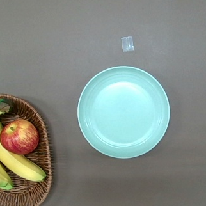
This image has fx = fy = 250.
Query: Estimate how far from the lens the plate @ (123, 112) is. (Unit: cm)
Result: It's about 54.8 cm away.
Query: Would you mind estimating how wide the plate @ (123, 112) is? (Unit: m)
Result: Somewhere near 0.199 m.
